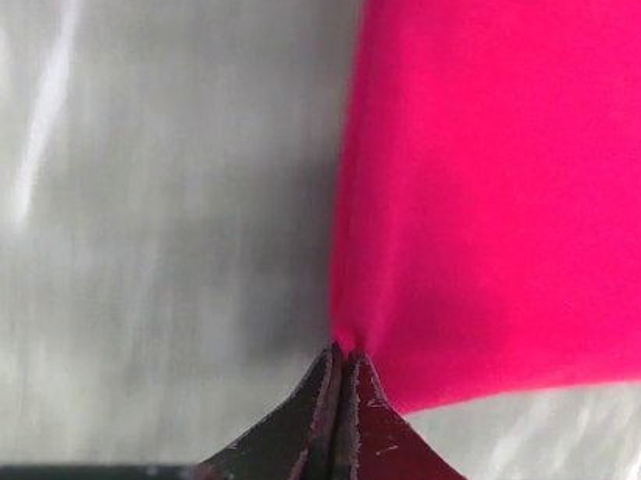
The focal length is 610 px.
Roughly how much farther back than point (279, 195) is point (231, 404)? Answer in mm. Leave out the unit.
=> 25
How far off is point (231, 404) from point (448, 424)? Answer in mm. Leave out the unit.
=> 76
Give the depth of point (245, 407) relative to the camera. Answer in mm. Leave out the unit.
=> 166
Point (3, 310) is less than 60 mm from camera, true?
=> No
